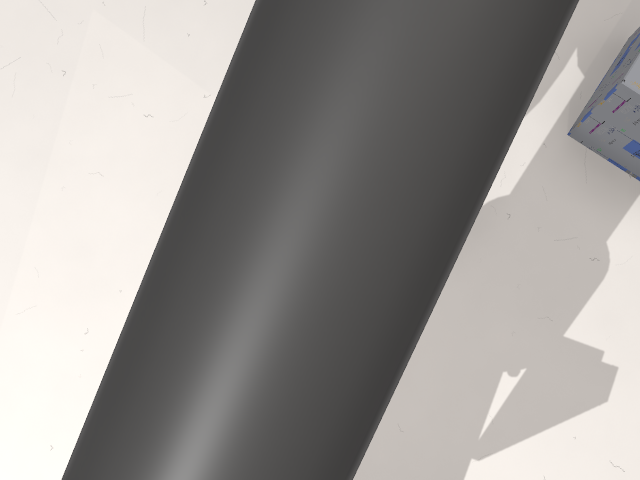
> Depth of the point at [334, 120] from the viewer?
9.8 inches
> So how much further back is the point at [593, 142] than the point at [418, 245], then?
20.0 inches
> how far away is the point at [368, 73] from the camera in this shot
9.7 inches
> Is the camera closer to the point at [311, 151] than to the point at [624, 429]?
yes
